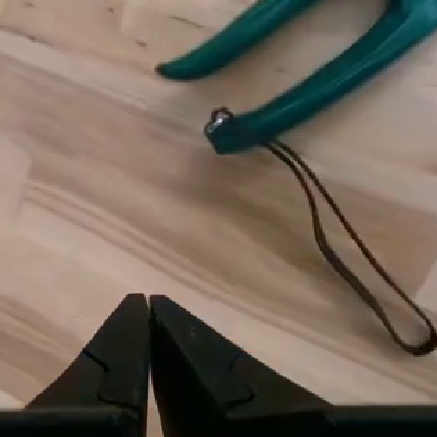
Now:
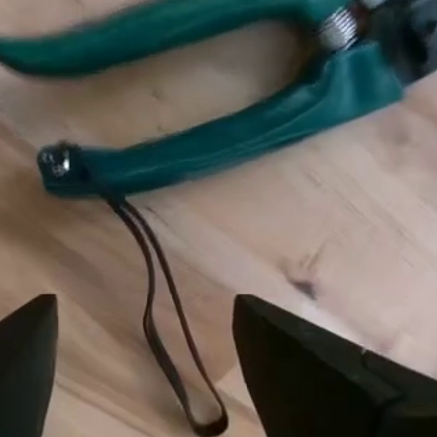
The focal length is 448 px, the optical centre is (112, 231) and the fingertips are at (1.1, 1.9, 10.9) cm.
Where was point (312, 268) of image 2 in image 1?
out of view
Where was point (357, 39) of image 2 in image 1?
out of view
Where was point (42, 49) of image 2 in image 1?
[185, 59]
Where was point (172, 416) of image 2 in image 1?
[378, 340]
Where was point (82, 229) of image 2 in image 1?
[256, 184]
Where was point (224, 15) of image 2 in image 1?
out of view
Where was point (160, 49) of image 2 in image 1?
[265, 34]
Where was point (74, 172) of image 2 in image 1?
[226, 124]
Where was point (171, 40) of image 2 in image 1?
[268, 24]
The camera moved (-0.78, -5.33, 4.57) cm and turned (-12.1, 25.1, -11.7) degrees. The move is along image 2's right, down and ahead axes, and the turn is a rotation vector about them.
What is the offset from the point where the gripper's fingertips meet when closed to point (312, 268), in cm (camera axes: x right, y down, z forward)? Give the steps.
In image 1: out of view, so can't triangulate
Depth ≈ 14.4 cm
Right of the camera = (x − centre x) × depth / focal length = (312 − 112) × 14.4 / 448 = 6.4 cm
Down from the camera = (y − centre y) × depth / focal length = (268 − 231) × 14.4 / 448 = 1.2 cm
Offset = (right, down, depth) − fingertips = (6.4, 1.2, 14.4) − (1.1, 1.9, 10.9) = (5.3, -0.7, 3.5) cm
If I closed now, would that point be between the fingertips? no
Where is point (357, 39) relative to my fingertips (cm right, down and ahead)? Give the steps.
In image 1: out of view, so can't triangulate
Depth ≈ 11.0 cm
Right of the camera = (x − centre x) × depth / focal length = (357 − 112) × 11.0 / 448 = 6.0 cm
Down from the camera = (y − centre y) × depth / focal length = (39 − 231) × 11.0 / 448 = -4.7 cm
Offset = (right, down, depth) − fingertips = (6.0, -4.7, 11.0) − (1.1, 1.9, 10.9) = (4.9, -6.6, 0.1) cm
If I closed now, would that point be between the fingertips? no
